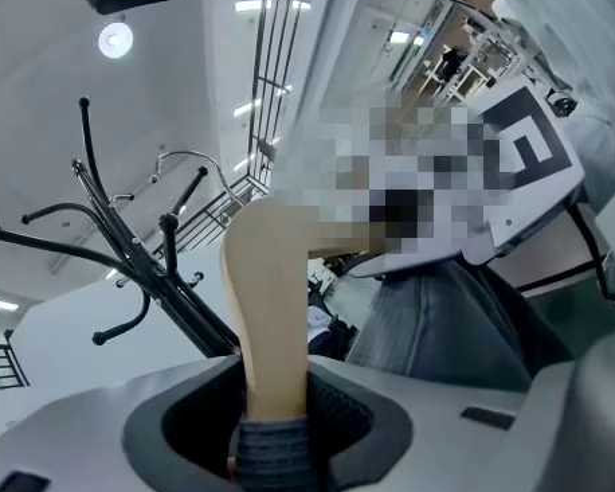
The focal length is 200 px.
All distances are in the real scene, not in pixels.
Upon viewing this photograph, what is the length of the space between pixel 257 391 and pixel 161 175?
6.162 meters

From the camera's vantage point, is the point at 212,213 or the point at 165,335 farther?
the point at 212,213

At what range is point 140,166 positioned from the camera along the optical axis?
12.263ft

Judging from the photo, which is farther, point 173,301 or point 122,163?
point 122,163

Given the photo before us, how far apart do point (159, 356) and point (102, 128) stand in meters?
4.326

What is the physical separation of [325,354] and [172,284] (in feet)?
6.337

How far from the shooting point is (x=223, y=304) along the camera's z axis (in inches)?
88.48

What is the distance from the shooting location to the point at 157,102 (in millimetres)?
3014

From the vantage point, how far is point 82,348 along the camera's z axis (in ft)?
4.319

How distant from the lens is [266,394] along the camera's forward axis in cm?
8.0

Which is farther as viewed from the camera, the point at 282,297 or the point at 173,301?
the point at 173,301

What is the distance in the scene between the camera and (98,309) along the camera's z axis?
63.44 inches

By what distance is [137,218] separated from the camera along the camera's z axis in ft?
15.123

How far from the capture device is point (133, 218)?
447.6 centimetres

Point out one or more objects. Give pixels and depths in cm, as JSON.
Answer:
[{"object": "black coat rack", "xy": [124, 252], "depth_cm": 24.8}]

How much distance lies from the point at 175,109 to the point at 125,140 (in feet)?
4.260

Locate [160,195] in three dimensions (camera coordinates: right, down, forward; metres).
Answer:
(-4.188, -1.564, 4.850)

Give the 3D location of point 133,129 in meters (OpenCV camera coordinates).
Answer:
(-3.495, -2.588, 2.993)
